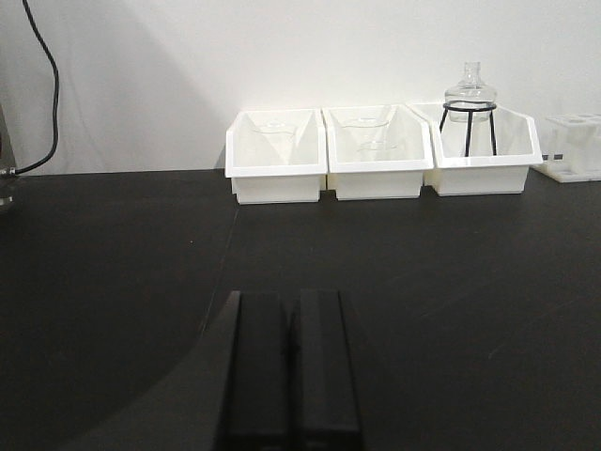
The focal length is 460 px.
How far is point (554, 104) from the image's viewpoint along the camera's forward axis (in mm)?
877

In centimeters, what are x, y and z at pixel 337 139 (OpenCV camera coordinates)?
(7.6, -10.3, 71.9)

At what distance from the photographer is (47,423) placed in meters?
0.337

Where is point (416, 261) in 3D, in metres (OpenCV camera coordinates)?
(0.148, 0.065, 0.535)

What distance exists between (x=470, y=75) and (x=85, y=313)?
0.631 metres

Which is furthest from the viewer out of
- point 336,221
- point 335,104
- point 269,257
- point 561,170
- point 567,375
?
point 335,104

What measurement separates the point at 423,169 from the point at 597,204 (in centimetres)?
24.9

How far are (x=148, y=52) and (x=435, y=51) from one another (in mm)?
518

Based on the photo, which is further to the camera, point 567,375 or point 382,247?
point 382,247

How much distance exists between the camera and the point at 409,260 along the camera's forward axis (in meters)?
0.538

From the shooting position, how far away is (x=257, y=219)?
0.672 metres

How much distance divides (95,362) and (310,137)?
1.786ft

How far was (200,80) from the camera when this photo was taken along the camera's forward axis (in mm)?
865

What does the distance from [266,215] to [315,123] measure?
21.8 cm

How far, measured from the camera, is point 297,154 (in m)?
0.853

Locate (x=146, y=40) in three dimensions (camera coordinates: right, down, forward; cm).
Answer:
(-25.6, -29.6, 84.0)

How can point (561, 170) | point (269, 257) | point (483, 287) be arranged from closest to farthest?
point (483, 287), point (269, 257), point (561, 170)

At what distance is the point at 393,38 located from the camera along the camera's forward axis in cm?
83.4

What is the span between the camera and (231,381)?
0.083m

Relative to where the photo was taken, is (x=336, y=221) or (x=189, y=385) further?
(x=336, y=221)

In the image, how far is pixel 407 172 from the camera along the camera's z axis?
69.2cm

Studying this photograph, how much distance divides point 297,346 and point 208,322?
1.192 feet

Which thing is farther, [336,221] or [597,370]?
[336,221]
